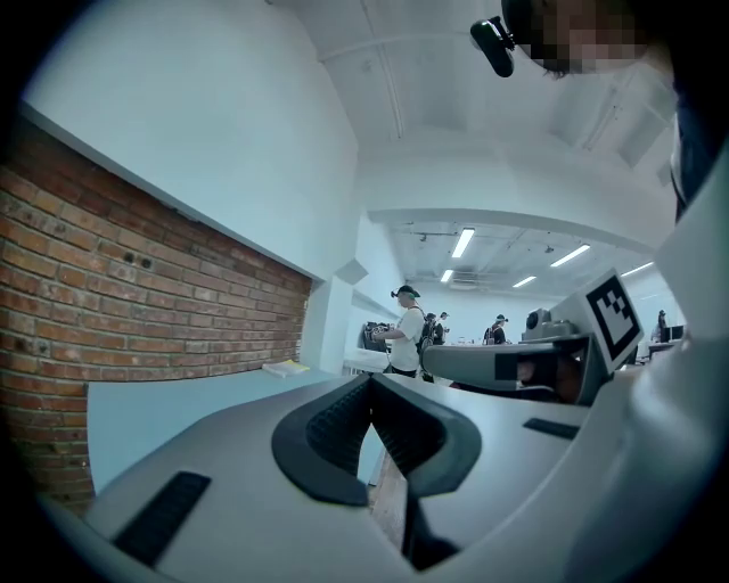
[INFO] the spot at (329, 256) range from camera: 137 cm
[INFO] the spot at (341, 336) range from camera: 153 cm
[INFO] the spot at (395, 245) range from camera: 407 cm
